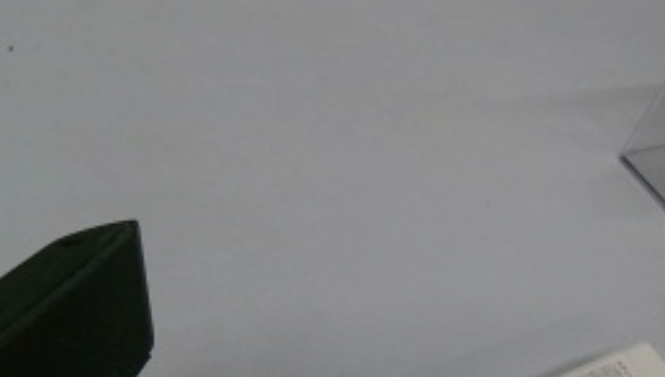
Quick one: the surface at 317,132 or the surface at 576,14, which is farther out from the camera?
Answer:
The surface at 576,14
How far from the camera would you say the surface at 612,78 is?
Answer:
Approximately 33 cm
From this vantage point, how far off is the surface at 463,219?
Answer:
Approximately 23 cm
